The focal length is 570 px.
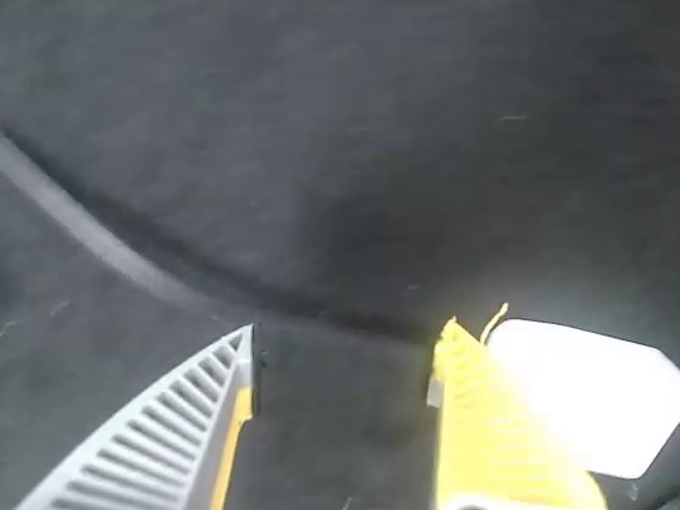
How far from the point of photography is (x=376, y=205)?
0.466 ft

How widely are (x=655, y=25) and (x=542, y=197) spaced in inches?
1.69

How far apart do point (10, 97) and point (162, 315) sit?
2.50 inches

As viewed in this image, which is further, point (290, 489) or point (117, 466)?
point (290, 489)

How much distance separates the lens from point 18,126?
0.13 m

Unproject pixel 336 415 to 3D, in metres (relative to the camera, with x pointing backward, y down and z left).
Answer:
(-0.167, 0.047, 0.001)

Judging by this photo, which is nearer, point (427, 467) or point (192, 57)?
point (192, 57)

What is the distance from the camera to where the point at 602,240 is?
148 millimetres

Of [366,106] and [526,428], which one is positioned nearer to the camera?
[526,428]

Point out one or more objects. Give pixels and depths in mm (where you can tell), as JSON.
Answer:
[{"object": "dark cord", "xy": [91, 227]}, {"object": "white outlet socket", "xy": [592, 396], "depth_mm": 160}]

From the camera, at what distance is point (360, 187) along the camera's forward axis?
0.14 metres

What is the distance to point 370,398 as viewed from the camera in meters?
0.17

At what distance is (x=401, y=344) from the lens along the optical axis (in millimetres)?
159

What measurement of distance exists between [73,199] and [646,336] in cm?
15.4

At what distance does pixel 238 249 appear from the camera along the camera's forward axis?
145mm

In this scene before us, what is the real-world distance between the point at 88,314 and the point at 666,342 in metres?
0.16

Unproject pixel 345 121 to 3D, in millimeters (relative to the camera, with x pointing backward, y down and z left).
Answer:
(-133, -31, -1)

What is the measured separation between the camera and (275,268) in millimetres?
147
